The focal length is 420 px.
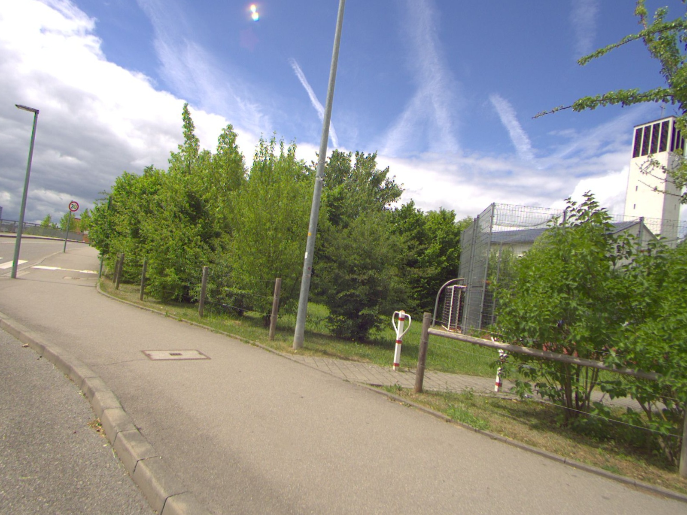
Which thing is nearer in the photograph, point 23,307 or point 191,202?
point 23,307

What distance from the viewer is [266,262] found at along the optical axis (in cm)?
836

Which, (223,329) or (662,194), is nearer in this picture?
(662,194)

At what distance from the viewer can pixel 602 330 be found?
4539 millimetres

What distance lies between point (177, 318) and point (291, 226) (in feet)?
10.1

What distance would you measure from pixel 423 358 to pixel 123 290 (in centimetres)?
933

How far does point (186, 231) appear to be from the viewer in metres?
11.3

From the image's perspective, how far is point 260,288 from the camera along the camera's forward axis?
8620mm

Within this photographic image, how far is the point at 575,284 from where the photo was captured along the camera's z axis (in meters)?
4.90

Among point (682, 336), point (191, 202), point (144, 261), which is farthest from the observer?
point (191, 202)

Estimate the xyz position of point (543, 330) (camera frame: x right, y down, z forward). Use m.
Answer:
(2.06, 0.72, 4.47)

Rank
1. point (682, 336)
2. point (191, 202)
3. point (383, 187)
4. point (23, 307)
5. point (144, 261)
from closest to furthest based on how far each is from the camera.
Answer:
point (682, 336)
point (23, 307)
point (144, 261)
point (191, 202)
point (383, 187)

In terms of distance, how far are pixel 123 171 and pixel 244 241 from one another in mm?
11687

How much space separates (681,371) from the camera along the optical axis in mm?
3888

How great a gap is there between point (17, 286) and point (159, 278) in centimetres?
412

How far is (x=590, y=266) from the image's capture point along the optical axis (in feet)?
14.2

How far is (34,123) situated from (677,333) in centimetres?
1585

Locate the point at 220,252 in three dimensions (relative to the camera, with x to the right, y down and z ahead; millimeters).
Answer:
(-3054, -131, 10365)

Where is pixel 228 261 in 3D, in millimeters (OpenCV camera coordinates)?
(-2971, 102, 10740)

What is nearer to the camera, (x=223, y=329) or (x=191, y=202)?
(x=223, y=329)

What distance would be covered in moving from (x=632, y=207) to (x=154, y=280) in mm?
89513

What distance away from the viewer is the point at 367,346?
338 inches

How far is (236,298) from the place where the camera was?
9.45 meters
